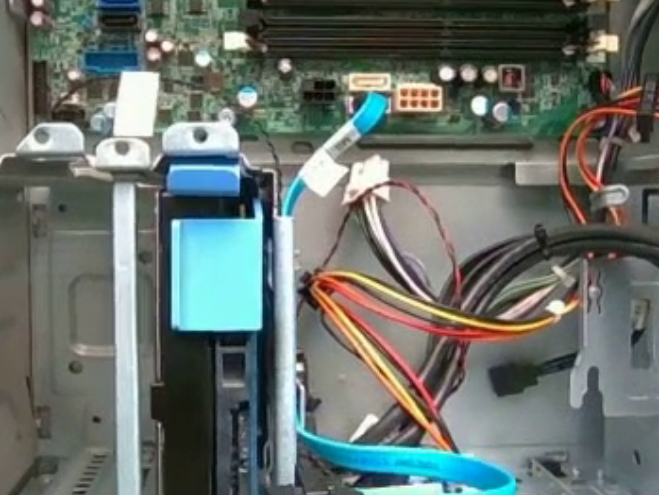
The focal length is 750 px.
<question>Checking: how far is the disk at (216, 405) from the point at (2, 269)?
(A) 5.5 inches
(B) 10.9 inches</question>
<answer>A</answer>
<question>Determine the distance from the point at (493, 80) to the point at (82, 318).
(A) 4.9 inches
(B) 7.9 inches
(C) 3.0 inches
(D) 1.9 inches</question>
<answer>B</answer>
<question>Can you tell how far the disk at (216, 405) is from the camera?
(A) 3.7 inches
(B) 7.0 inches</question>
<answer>B</answer>
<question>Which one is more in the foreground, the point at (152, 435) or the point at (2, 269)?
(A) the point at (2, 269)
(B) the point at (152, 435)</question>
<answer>B</answer>
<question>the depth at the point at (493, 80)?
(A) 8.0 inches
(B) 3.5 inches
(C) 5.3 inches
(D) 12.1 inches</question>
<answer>D</answer>
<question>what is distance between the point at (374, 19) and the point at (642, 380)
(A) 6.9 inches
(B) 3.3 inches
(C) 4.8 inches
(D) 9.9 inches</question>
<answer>A</answer>
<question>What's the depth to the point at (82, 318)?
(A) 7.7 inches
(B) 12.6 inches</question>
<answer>B</answer>
